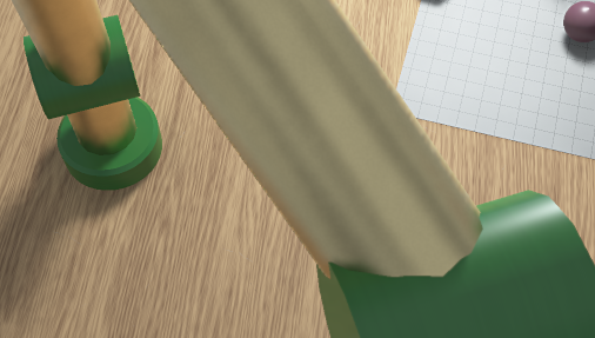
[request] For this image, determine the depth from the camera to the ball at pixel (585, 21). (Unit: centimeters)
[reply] 89.5
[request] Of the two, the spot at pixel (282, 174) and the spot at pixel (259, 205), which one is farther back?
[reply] spot at pixel (259, 205)
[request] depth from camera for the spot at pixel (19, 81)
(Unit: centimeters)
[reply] 91.4
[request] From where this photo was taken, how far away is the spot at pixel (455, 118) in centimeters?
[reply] 88.4
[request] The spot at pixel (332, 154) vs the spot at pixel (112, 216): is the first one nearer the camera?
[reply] yes
